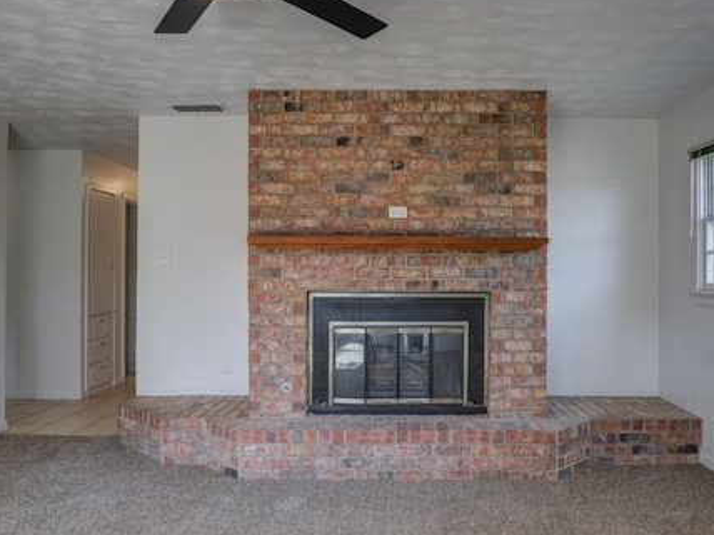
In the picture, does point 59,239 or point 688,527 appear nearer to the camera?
point 688,527

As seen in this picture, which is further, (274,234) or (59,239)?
(59,239)

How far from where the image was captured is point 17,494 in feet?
10.7

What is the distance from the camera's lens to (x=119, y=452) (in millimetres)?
3949

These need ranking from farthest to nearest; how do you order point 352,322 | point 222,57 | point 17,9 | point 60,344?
point 60,344 > point 352,322 > point 222,57 > point 17,9

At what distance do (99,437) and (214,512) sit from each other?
5.80ft

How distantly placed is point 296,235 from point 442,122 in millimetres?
1197

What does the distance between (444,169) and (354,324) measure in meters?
1.17

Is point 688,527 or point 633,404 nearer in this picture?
point 688,527

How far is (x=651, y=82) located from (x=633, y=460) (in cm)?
237

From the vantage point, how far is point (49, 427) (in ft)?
15.2

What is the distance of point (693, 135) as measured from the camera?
3669 millimetres

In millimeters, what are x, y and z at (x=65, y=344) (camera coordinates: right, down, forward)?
(-2727, 722, 5566)

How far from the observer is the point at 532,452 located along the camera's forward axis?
332 cm

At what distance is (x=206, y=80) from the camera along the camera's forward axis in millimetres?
3577

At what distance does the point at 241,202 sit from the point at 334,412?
68.3 inches

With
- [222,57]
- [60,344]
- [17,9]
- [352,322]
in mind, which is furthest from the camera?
[60,344]

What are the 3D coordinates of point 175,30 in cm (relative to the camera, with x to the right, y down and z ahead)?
(-70, -92, 226)

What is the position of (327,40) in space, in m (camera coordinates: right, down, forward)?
(-0.14, -1.16, 2.93)

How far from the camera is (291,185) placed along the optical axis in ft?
12.3

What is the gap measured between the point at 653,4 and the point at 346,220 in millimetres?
2070

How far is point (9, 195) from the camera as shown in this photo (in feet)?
18.3

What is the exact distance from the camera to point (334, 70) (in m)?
3.36
